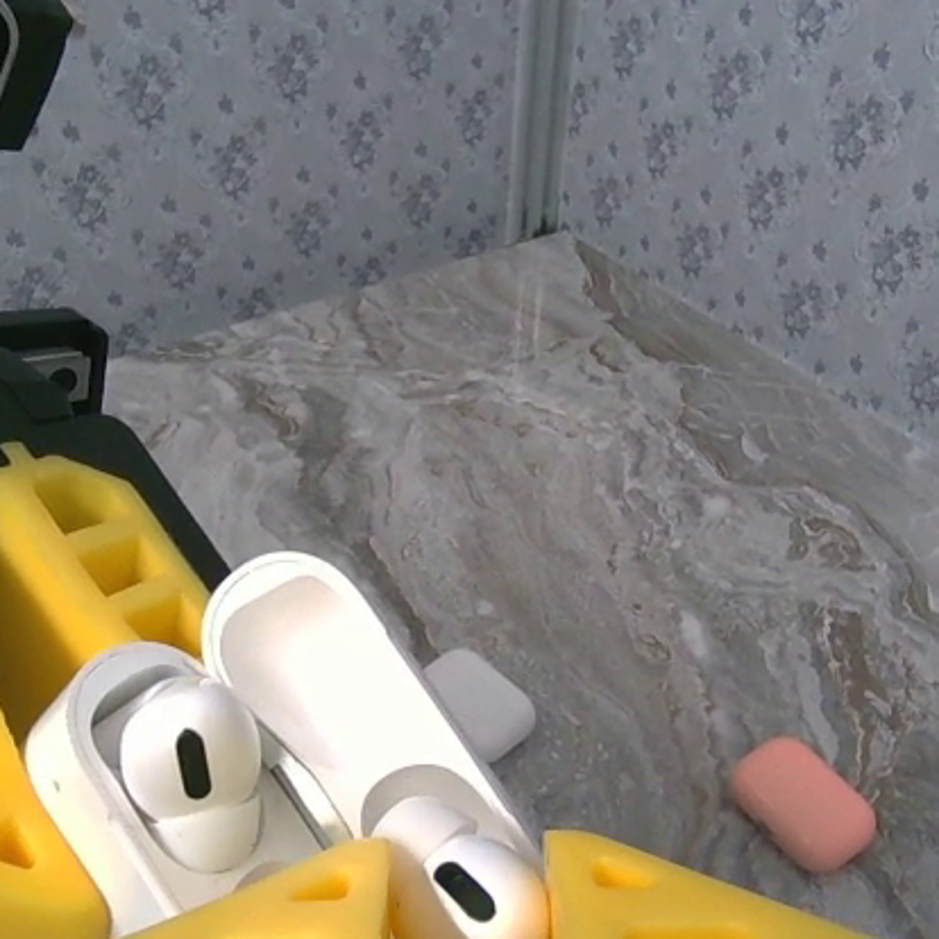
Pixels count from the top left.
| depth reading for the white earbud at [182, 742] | 4 inches |
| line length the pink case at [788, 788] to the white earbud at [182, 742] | 14 inches |
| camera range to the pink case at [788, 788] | 15 inches |
